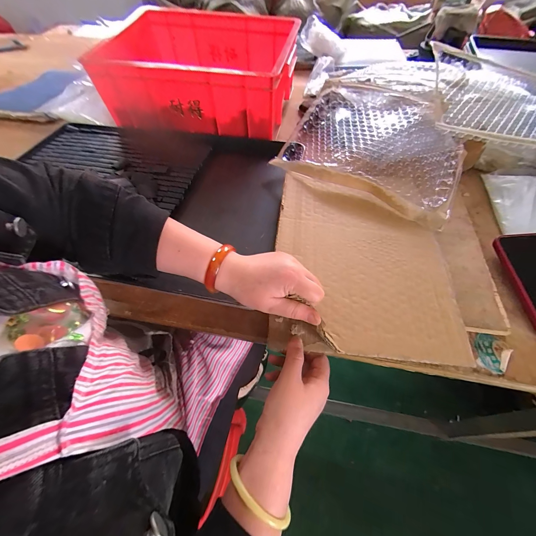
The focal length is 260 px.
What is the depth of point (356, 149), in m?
0.449
